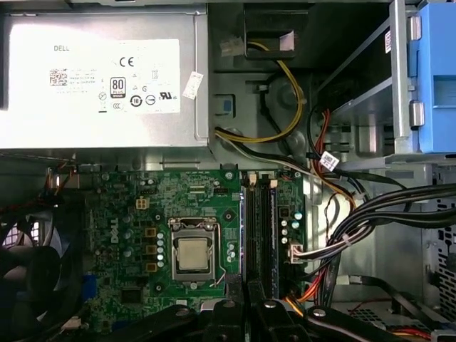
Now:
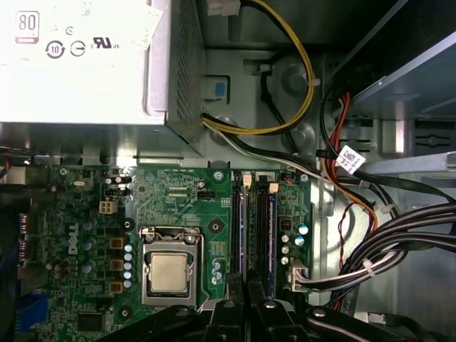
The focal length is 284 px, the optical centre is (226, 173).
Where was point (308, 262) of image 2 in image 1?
[303, 241]
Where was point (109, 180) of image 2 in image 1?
[143, 182]
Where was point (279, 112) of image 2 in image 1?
[276, 123]
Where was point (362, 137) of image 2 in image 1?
[343, 141]
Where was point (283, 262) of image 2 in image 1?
[283, 242]
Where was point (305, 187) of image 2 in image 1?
[298, 182]
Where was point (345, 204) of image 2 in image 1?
[331, 194]
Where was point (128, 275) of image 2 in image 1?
[161, 257]
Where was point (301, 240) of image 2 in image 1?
[297, 224]
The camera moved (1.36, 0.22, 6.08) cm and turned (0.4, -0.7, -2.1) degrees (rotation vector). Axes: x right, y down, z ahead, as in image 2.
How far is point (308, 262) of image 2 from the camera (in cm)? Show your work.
In image 1: (303, 241)
Lens distortion: small
Corrected for the turn = (303, 241) rotated by (-0.4, 0.7, 2.1) degrees = (304, 246)
Disparity in y = 246 - 262 = -16 px
Pixels from centre = 246 - 173 = 73 px
Depth = (focal length * move down - pixels from centre * move ahead) / disparity = (284 * 0.22 - 73 * 6.08) / (-16) = (62.48 - 443.84) / (-16) = -381.36 / (-16) = 23.8 cm
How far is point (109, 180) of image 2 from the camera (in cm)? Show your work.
In image 1: (143, 182)
Lens distortion: small
Corrected for the turn = (143, 182) rotated by (-0.4, 0.7, 2.1) degrees = (146, 181)
Disparity in x = 146 - 109 = 37 px
Pixels from centre = 146 - 226 = -80 px
Depth = (focal length * move right - pixels from centre * move ahead) / disparity = (284 * 1.36 - (-80) * 6.08) / 37 = (386.24 - (-486.4)) / 37 = 872.64 / 37 = 23.6 cm
